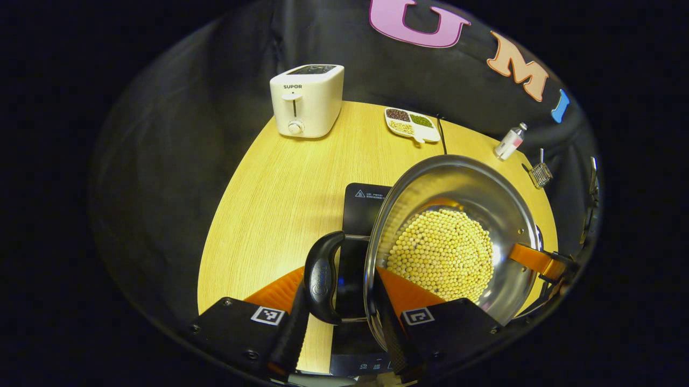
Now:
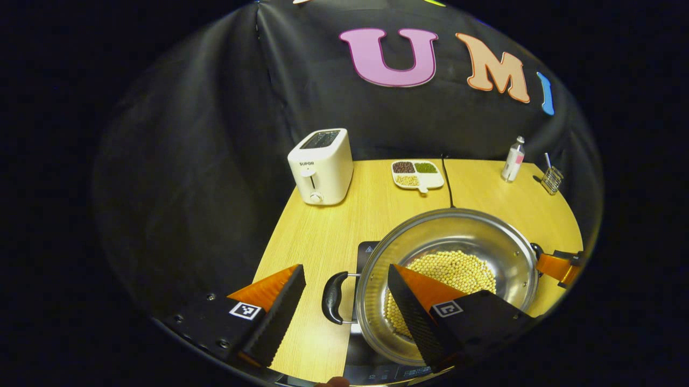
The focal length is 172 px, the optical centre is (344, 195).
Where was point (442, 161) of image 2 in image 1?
[438, 120]
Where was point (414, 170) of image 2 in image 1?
[410, 119]
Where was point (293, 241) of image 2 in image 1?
[260, 179]
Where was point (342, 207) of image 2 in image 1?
[324, 143]
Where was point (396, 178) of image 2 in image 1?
[389, 122]
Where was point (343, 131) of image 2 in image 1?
[339, 67]
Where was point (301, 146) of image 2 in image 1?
[289, 73]
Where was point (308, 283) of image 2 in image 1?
[276, 233]
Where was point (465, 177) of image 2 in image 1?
[459, 141]
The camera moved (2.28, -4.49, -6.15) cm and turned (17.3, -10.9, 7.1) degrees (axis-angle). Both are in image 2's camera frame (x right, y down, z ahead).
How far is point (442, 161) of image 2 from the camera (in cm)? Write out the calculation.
Match in image 1: (438, 120)
Lens distortion: too large to triangulate
Depth by eye ~ 54.8 cm
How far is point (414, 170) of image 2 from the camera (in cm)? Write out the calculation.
Match in image 1: (410, 119)
Lens distortion: too large to triangulate
Depth by eye ~ 50.7 cm
